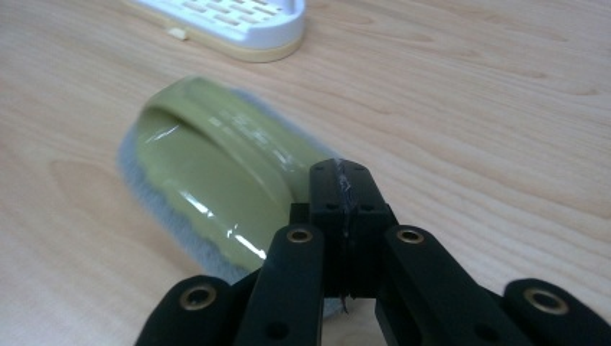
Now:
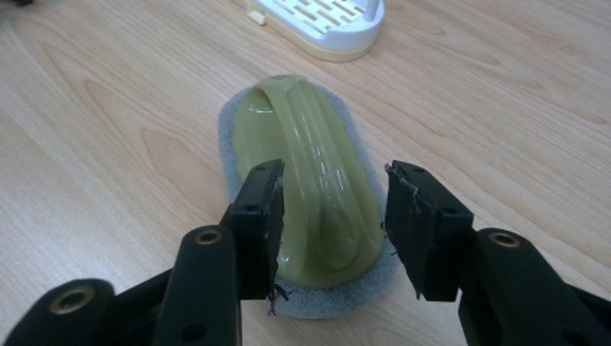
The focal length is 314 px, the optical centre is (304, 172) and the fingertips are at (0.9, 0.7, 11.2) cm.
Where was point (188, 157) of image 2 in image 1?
[107, 182]
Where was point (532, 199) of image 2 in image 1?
[492, 159]
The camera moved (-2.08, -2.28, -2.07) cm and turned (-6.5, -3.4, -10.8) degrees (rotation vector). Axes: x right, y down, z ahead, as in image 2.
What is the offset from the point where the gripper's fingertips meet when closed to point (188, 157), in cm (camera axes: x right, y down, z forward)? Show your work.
Match in image 1: (107, 182)
Lens distortion: small
Corrected for the turn = (107, 182) rotated by (6.5, 3.4, 10.8) degrees = (135, 112)
Parallax in x = 135 - 188 = -53 px
Pixels from centre = 135 - 304 = -169 px
Depth = (focal length · move right - pixels from centre · move ahead) / parallax = (314 · (-2.08) - (-169) · (-2.07)) / (-53) = (-653.12 - 349.83) / (-53) = -1002.95 / (-53) = 18.9 cm
Right of the camera = (x - centre x) · depth / focal length = (188 - 304) · 18.9 / 314 = -7.0 cm
Down from the camera = (y - centre y) · depth / focal length = (157 - 172) · 18.9 / 314 = -0.9 cm
From the fingertips = (right, down, depth) - fingertips = (-7.0, -0.9, 18.9) - (0.9, 0.7, 11.2) = (-7.9, -1.6, 7.7) cm
Between the fingers? no
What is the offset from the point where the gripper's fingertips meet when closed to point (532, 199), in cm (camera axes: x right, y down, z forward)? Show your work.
Match in image 1: (492, 159)
Lens distortion: small
Corrected for the turn = (492, 159) rotated by (6.5, 3.4, 10.8) degrees = (522, 161)
Parallax in y = 161 - 199 = -38 px
Pixels from centre = 161 - 172 = -11 px
Depth = (focal length · move down - pixels from centre · move ahead) / parallax = (314 · (-2.28) - (-11) · (-2.07)) / (-38) = (-715.92 - 22.77) / (-38) = -738.69 / (-38) = 19.4 cm
Right of the camera = (x - centre x) · depth / focal length = (532 - 304) · 19.4 / 314 = 14.1 cm
Down from the camera = (y - centre y) · depth / focal length = (199 - 172) · 19.4 / 314 = 1.7 cm
From the fingertips = (right, down, depth) - fingertips = (14.1, 1.7, 19.4) - (0.9, 0.7, 11.2) = (13.2, 1.0, 8.2) cm
Between the fingers? no
